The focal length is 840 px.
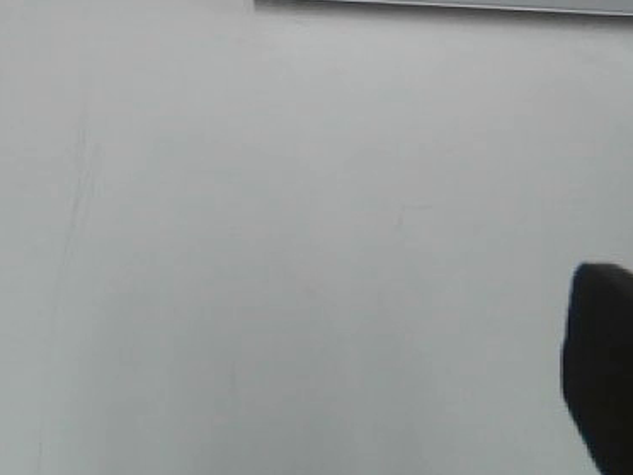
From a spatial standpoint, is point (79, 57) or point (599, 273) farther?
point (79, 57)

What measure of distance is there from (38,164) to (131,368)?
128 mm

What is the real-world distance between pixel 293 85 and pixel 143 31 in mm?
101

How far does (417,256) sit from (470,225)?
0.037m

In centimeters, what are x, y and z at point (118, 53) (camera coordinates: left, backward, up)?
(11.9, -49.1, 11.0)

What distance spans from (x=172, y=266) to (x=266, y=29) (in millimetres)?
182

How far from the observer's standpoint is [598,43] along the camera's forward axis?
552 mm

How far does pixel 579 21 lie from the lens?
561 millimetres

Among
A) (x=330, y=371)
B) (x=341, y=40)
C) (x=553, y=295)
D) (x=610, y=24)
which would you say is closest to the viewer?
(x=330, y=371)

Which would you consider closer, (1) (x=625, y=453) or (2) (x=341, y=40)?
(1) (x=625, y=453)

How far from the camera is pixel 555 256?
1.488 ft

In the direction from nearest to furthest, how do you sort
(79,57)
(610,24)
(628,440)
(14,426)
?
(628,440) → (14,426) → (79,57) → (610,24)

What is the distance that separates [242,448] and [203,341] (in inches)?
2.05

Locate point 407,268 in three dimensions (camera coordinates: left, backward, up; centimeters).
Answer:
(-4.6, -43.7, -1.5)

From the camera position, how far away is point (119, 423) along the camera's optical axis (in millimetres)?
371

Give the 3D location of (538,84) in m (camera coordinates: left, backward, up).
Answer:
(-0.136, -0.524, 0.094)

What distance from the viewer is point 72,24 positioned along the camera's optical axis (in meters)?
0.499

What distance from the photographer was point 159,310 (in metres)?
0.403

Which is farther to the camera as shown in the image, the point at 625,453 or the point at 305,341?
the point at 305,341

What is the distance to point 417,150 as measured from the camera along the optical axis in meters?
0.480

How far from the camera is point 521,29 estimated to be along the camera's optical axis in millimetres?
550

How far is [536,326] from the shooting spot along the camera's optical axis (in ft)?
1.407

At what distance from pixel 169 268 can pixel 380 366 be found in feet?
0.365
